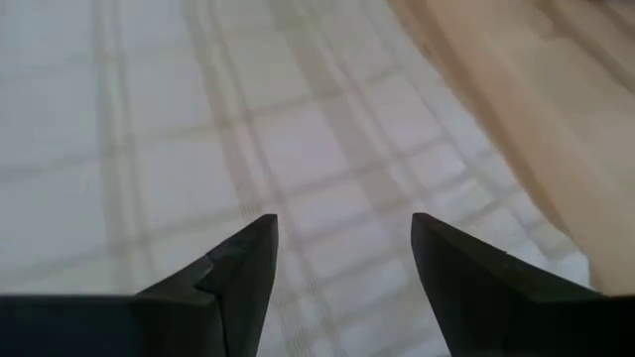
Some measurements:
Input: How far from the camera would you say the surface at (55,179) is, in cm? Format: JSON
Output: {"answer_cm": 16.7}
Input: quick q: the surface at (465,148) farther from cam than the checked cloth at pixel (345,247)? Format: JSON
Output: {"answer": true}
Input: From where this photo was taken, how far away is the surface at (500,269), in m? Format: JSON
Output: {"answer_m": 0.068}
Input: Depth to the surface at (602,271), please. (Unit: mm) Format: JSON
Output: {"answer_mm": 159}
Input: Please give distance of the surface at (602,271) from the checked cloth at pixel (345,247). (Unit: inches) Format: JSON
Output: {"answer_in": 5.1}
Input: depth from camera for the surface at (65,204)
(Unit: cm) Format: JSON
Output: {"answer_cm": 16.1}
